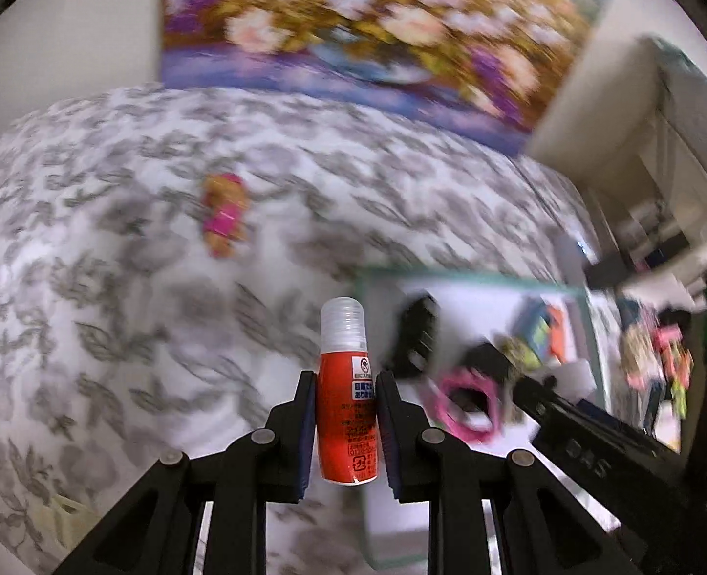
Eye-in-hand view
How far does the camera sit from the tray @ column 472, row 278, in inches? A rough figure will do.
The camera is 10 inches from the tray @ column 472, row 278.
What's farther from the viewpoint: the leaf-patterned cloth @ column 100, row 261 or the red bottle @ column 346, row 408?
the leaf-patterned cloth
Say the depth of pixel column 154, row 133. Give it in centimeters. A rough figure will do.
28 centimeters from the camera.
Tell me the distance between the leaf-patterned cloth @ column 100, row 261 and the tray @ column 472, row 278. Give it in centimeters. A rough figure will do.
Estimated: 35 centimeters.
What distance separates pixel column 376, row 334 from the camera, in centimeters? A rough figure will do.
About 24 centimeters.
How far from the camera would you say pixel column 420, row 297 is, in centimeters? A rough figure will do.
Looks like 23 centimeters.
